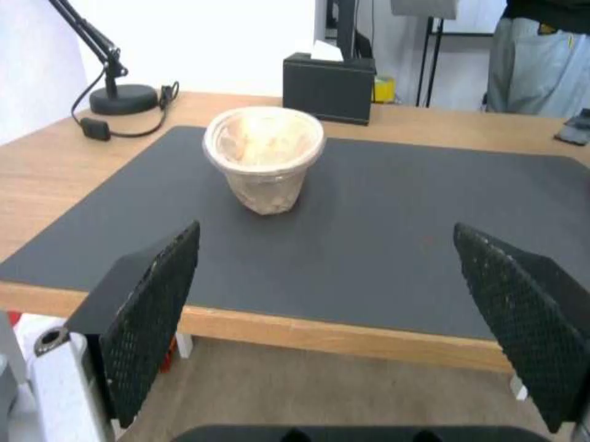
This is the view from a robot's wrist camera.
Say the depth of point (415, 174). Tell me briefly.
Answer: 47.1 cm.
what's the real distance point (183, 121) to point (248, 415)
Tell me briefly.
Answer: Estimated: 76.6 cm.
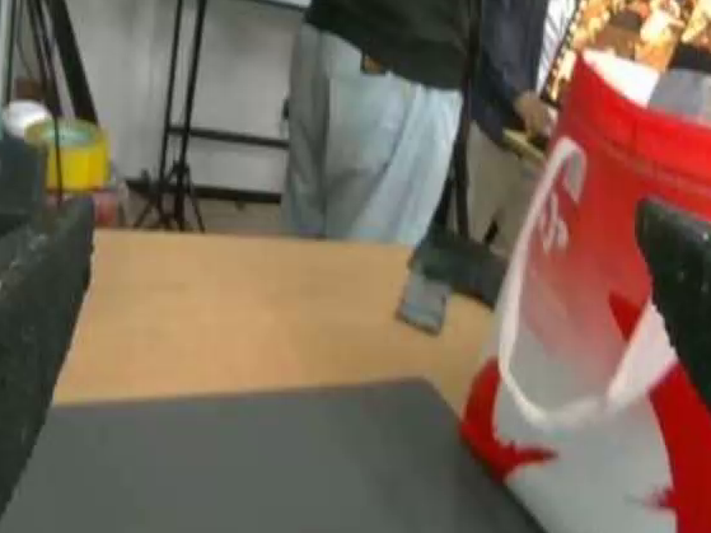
Say the depth of point (584, 412). Tell me briefly.
Answer: 37.2 cm.
what's the real distance point (340, 27) to point (106, 312)
Tell me briefly.
Answer: Estimated: 72.1 cm.
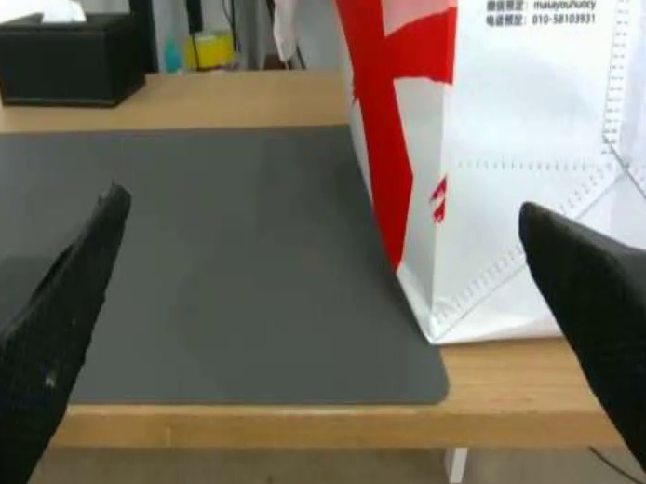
Say the depth of point (52, 124). Tell me briefly.
Answer: 61.6 cm.
what's the real distance point (52, 124) to point (117, 394)
Tell me briefly.
Answer: Estimated: 47.6 cm.
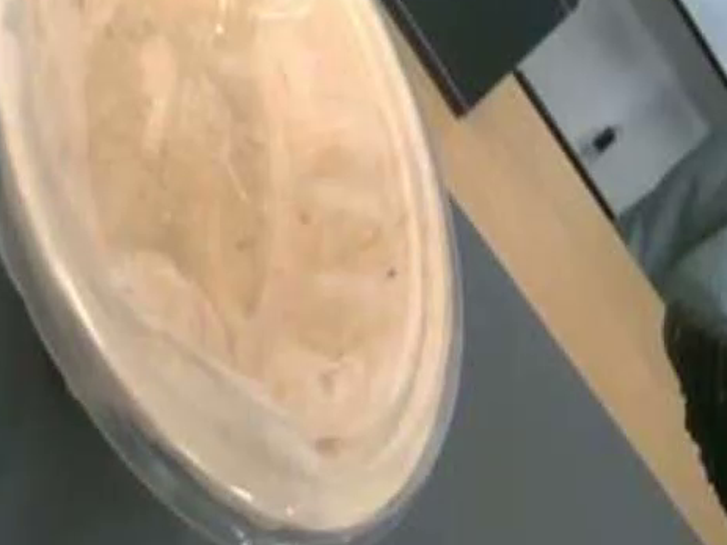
Say the depth of point (352, 168). Tell me briefly.
Answer: 24.5 cm.
what's the real distance point (21, 435) to point (352, 168)
Tell me briefly.
Answer: Estimated: 12.1 cm.
